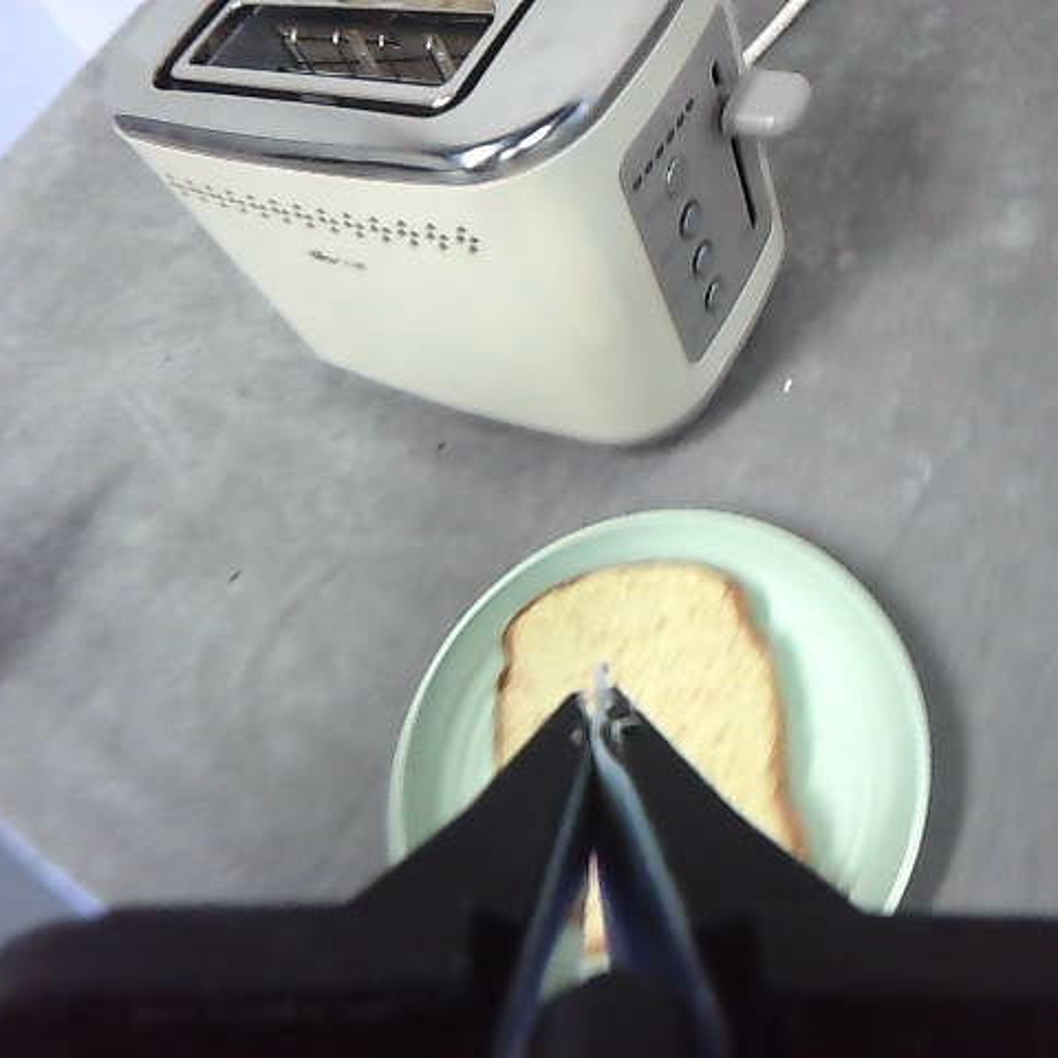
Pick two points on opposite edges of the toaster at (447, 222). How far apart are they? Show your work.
Actual size ≈ 25.7 cm
Edges: (197, 222), (781, 222)
Size in pixels = 781 - 197 = 584 px
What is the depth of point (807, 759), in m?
0.367
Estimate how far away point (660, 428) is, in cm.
43.7
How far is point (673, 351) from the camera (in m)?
0.405
